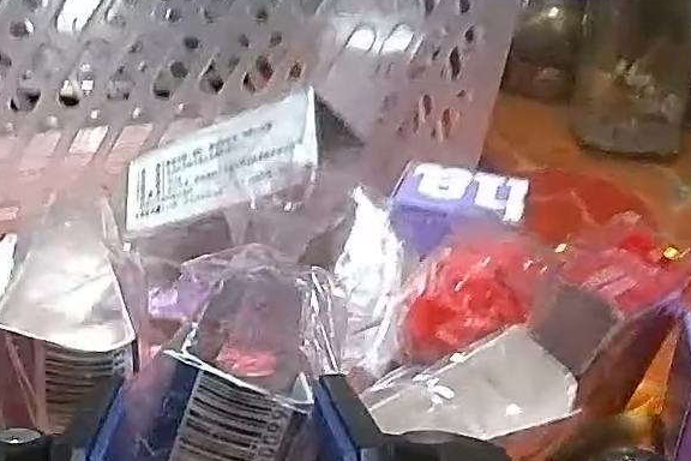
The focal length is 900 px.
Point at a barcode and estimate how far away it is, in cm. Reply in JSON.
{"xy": [228, 443], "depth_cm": 13.2}
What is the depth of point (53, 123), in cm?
30.2
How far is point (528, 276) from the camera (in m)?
0.230
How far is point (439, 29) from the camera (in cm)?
33.0
